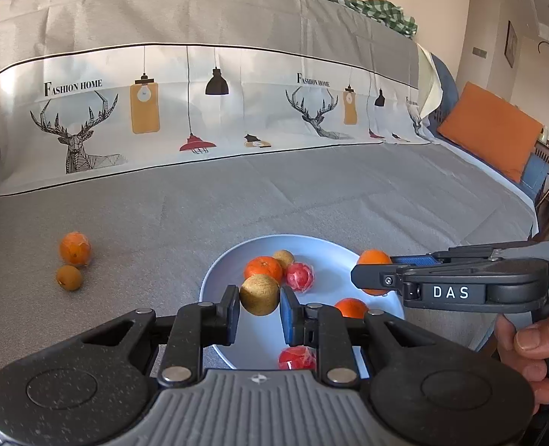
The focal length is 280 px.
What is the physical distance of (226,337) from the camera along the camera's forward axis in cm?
10.0

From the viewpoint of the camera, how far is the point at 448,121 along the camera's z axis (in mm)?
1221

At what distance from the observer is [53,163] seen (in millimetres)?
406

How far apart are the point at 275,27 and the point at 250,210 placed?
52.2cm

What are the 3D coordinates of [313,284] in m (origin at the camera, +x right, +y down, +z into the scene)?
(0.043, 0.067, 0.304)

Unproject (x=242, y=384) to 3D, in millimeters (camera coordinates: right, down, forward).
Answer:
(-7, 37, 57)

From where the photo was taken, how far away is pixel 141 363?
2.77 inches

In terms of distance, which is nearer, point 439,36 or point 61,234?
point 61,234

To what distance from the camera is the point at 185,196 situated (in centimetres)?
41.5

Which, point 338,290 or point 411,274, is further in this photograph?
point 338,290

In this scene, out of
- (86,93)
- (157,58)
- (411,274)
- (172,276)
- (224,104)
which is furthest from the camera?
(224,104)

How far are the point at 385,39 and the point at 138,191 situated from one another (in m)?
1.013

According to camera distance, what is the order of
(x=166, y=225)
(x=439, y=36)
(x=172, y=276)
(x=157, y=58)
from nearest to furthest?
(x=172, y=276) → (x=166, y=225) → (x=157, y=58) → (x=439, y=36)

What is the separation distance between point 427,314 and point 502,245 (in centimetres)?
14.3

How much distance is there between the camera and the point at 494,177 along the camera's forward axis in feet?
2.930

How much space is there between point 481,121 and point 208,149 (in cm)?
135.5

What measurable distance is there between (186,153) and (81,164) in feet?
0.697

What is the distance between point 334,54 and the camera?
0.729 meters

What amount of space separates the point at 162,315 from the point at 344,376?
0.742 ft

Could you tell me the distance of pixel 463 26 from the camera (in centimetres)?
132.8

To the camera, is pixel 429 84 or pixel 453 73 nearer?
pixel 429 84

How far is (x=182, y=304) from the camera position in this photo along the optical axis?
25.9 cm

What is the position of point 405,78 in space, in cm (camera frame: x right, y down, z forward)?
(54.8, -59.5, 96.7)
